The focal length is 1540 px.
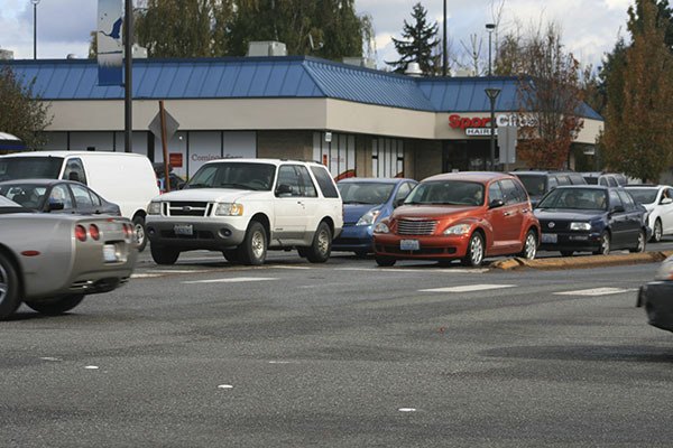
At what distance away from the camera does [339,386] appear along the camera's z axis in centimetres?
1041

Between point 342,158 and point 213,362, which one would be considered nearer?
point 213,362

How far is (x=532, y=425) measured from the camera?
889 centimetres

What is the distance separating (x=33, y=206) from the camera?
962 inches

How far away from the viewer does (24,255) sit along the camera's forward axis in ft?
47.4

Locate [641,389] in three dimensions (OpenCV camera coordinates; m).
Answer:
(2.08, 1.13, 10.48)

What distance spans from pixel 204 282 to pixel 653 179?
5328 cm

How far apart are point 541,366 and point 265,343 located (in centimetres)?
262

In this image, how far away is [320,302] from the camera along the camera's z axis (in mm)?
17500

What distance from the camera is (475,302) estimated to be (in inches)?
701

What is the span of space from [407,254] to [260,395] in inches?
631

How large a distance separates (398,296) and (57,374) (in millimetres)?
8465

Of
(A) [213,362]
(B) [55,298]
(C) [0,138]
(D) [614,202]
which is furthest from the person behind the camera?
(C) [0,138]

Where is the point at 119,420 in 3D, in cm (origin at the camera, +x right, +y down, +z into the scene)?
(-125, 113, 885)

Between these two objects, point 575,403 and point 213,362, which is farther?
point 213,362

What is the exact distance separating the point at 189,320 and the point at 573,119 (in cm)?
5192

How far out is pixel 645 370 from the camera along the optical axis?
11.5 meters

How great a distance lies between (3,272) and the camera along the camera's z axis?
14.4 metres

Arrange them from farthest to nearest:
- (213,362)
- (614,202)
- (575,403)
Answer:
(614,202), (213,362), (575,403)

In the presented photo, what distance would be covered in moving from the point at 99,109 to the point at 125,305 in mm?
45718

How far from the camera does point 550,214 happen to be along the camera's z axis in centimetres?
3209

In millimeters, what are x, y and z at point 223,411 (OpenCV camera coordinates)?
(-679, 1132, 9258)

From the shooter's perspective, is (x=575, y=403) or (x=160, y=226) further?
(x=160, y=226)
